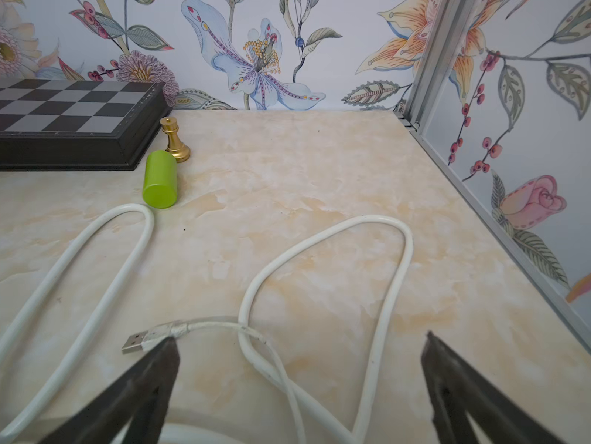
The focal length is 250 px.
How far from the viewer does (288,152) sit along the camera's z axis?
0.335 m

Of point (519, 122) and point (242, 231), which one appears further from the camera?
point (519, 122)

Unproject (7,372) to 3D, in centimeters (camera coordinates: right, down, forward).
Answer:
(-17.2, 8.3, 15.4)

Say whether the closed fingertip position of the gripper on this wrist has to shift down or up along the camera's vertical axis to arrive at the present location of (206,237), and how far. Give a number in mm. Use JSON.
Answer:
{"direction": "up", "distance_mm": 34}

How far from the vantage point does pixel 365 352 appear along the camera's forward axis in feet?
0.564

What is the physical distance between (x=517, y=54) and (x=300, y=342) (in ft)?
1.350

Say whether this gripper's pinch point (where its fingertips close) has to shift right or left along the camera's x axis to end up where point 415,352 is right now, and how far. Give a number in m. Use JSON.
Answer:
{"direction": "right", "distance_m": 0.081}

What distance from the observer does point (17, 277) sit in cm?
19.5

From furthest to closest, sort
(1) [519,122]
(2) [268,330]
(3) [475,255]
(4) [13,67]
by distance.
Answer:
1. (4) [13,67]
2. (1) [519,122]
3. (3) [475,255]
4. (2) [268,330]

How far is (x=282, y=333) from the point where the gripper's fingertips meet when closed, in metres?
0.083

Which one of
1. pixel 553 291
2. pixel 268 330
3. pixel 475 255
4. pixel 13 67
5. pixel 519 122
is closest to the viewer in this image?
pixel 268 330

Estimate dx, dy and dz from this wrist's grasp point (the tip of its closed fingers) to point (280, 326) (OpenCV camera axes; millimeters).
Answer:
(-13, 22, 82)

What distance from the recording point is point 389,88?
44.7 centimetres

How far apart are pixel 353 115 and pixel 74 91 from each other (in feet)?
1.349

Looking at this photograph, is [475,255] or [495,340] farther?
[475,255]

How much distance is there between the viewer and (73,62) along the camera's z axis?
370 millimetres

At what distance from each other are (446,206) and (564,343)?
0.465ft

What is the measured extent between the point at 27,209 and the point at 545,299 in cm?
47.7

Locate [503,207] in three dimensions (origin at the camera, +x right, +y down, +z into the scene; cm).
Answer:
(28.3, -1.9, 33.1)

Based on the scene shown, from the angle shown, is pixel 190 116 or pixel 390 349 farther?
pixel 190 116

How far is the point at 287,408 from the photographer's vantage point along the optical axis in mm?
150

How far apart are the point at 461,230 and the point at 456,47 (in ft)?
1.015

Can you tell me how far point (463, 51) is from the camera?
384 mm

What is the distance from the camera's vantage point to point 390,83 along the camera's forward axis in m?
0.441

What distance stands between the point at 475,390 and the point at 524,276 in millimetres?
216

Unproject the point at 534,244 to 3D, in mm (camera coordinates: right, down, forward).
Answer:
(287, 25, 293)

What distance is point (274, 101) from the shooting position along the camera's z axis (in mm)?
442
